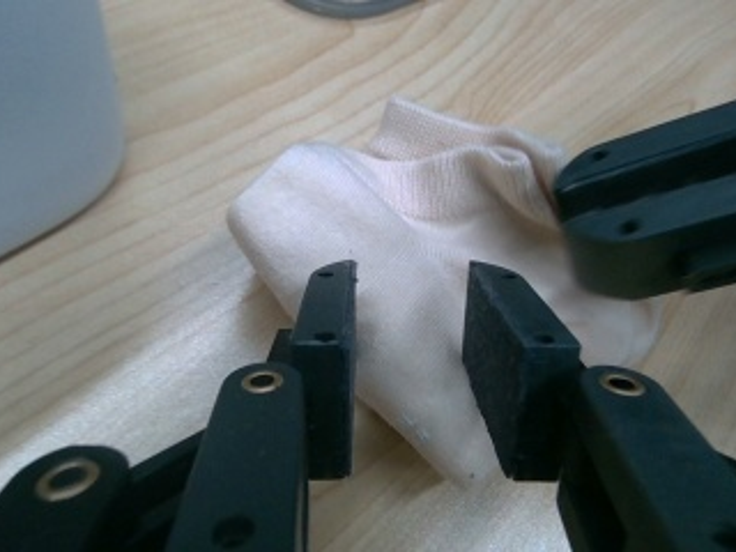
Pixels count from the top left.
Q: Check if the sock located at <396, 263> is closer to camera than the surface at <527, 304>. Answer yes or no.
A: no
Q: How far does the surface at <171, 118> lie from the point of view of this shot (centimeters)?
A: Roughly 16.4 centimeters.
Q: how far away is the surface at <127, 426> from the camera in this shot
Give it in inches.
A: Close to 4.4 inches.
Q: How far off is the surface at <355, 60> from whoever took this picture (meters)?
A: 0.201 meters.
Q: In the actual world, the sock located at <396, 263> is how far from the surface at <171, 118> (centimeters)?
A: 10.5 centimeters or so.
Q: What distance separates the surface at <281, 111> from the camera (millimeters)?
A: Maybe 177 millimeters.
